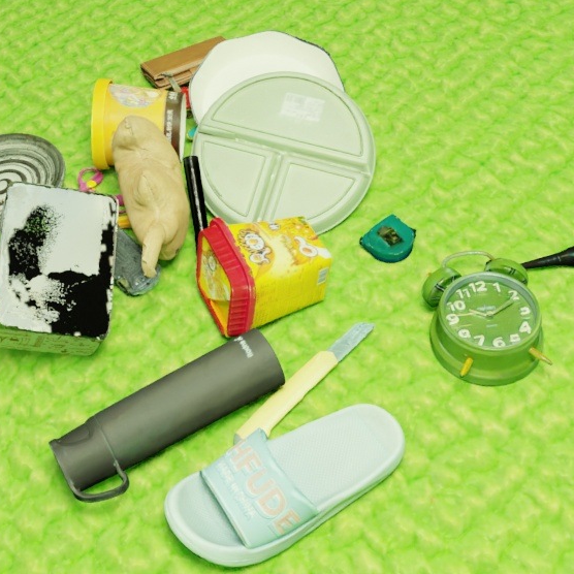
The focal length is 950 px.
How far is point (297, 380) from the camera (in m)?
0.986
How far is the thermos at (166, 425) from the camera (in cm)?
96.3
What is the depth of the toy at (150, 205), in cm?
110.9
